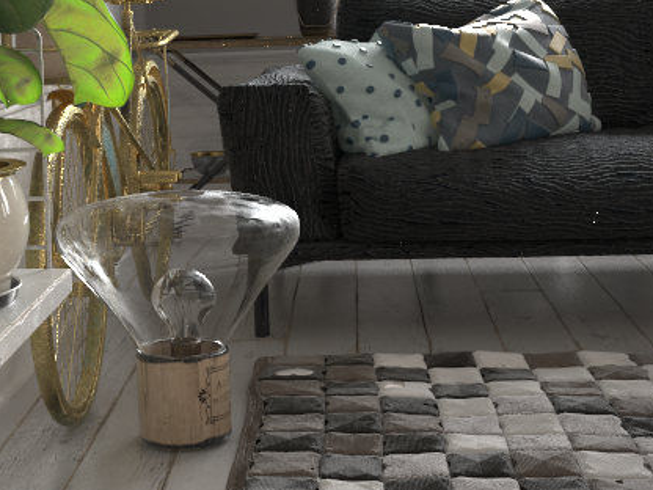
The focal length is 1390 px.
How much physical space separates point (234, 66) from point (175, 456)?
254 cm

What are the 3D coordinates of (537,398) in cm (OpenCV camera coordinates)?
(38, 27, 265)

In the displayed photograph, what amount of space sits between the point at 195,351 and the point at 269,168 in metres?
0.84

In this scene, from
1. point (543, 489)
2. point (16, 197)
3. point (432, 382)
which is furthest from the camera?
point (432, 382)

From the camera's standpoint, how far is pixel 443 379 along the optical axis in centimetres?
282

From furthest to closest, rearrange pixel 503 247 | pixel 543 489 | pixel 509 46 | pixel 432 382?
1. pixel 509 46
2. pixel 503 247
3. pixel 432 382
4. pixel 543 489

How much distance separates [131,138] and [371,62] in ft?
2.03

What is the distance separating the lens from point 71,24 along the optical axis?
186 cm

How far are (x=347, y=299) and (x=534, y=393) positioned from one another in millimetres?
998

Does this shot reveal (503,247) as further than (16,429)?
Yes

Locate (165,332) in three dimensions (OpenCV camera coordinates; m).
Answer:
(-0.27, 0.15, 2.38)

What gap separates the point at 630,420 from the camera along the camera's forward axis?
8.35 feet

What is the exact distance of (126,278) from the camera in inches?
90.1

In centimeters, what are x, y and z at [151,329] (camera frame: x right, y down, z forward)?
(-30, 14, 238)

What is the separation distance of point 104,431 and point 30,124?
0.88 m

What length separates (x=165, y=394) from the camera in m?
2.43

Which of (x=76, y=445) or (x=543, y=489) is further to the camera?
(x=76, y=445)

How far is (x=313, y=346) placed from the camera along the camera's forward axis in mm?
3148

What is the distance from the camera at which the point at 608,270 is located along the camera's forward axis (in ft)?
12.8

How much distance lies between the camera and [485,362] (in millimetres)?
2916

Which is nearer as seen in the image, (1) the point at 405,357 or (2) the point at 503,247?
(1) the point at 405,357

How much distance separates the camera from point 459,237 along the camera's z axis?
3.15 metres

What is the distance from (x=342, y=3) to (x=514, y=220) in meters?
0.91
